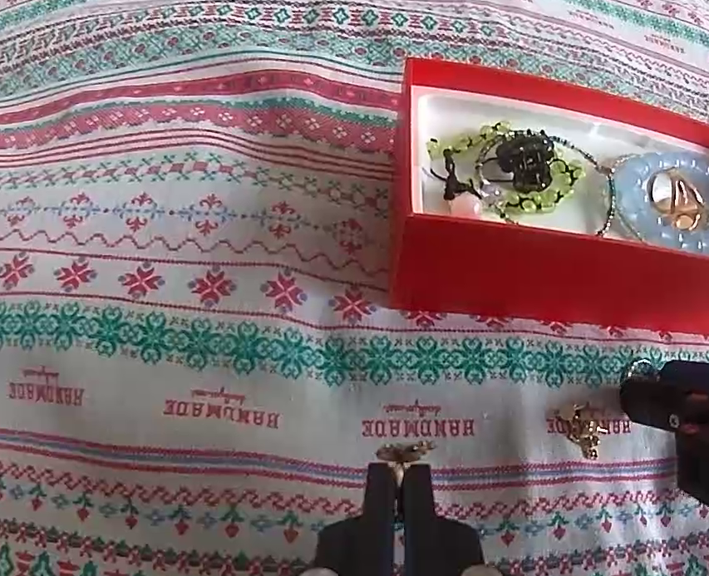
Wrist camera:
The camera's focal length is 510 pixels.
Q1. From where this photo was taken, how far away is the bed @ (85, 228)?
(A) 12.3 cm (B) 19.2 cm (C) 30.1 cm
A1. B

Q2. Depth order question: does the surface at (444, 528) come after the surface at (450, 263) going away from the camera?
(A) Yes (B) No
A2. B

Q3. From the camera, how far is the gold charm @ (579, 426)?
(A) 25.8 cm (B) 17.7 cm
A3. B

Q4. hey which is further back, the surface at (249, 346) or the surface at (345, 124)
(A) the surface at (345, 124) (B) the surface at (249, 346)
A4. A

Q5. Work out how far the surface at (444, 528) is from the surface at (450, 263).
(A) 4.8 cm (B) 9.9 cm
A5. B

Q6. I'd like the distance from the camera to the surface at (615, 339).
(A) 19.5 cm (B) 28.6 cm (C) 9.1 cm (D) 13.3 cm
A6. A

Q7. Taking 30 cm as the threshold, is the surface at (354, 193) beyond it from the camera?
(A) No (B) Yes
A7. A

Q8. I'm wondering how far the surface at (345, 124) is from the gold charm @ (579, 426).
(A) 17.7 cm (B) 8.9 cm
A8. A

